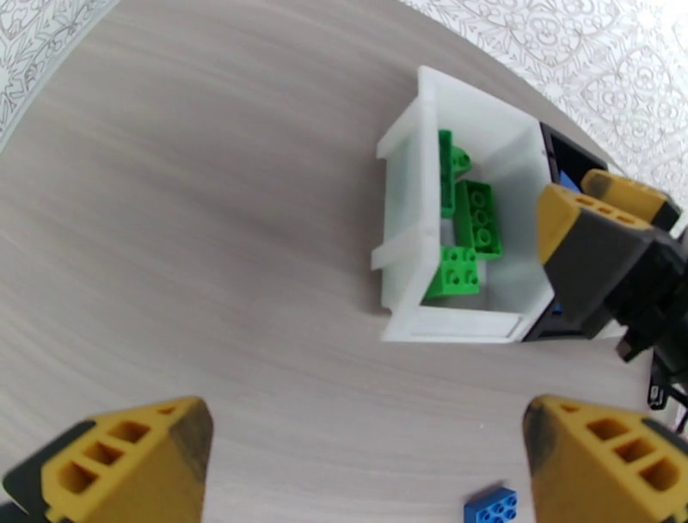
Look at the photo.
Input: Mirror this picture across its vertical midline: is the green brick seen at 476,231 now right or left of centre?
Output: left
Input: If this photo were mirrored left to right, would the blue brick seen at 495,507 end up on the right half?
Output: no
Input: To push the blue brick seen at 495,507 off the farther of the photo's left and right edges, which side of it do I poke, right or left?
Output: right
Input: After giving the photo a quarter turn to the left, is the gripper below or above the green brick seen at 476,231?
Output: below
